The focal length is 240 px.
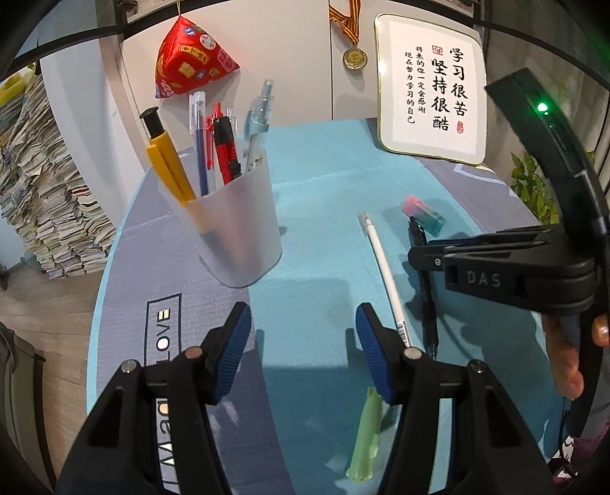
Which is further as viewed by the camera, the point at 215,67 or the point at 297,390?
the point at 215,67

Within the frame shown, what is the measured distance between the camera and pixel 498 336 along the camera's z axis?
0.138 metres

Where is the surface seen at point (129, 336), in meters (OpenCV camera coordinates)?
(-0.160, 0.079, 0.155)

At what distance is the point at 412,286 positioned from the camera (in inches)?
7.02

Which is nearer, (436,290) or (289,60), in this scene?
(436,290)

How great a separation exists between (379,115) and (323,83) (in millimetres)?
322

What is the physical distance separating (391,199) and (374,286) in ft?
0.376

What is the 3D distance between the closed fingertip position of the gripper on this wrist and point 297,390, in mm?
59

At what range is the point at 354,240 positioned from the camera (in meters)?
0.212

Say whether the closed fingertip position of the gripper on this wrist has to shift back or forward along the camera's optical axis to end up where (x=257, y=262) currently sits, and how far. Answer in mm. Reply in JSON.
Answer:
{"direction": "forward", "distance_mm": 47}

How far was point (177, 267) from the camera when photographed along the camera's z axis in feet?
0.662

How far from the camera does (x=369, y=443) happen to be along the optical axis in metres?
0.101

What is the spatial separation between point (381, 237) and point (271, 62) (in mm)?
516

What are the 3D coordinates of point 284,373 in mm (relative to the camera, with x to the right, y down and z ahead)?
(-15, 85, 142)

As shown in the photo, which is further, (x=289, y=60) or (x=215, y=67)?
(x=289, y=60)

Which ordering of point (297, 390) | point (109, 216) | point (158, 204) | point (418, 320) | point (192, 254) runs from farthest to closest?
point (109, 216)
point (158, 204)
point (192, 254)
point (418, 320)
point (297, 390)

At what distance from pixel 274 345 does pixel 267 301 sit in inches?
1.44

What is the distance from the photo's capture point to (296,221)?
0.759 ft

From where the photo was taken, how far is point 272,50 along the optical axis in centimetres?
40.4

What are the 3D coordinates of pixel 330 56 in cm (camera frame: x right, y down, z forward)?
(6.1, -48.3, 44.0)

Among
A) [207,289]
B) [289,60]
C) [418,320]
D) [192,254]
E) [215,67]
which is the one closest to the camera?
[418,320]

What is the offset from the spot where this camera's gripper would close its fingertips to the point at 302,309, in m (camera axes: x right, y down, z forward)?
(-0.003, 0.012, 0.043)

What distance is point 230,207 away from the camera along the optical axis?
0.421 feet

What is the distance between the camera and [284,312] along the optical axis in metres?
0.172

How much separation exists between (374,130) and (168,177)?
36.6 cm

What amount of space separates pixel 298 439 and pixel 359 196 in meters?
0.235

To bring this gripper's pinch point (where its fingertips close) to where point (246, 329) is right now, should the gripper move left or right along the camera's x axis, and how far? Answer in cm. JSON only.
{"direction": "left", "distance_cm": 2.9}
